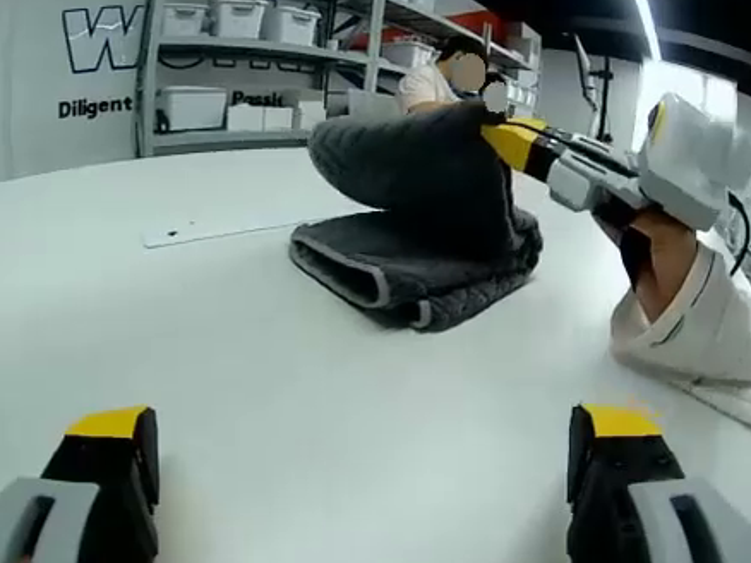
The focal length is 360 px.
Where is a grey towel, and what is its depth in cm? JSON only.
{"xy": [450, 244], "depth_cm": 30.1}
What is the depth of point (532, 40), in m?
4.229
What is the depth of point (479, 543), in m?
0.094
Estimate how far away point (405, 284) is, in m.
0.226
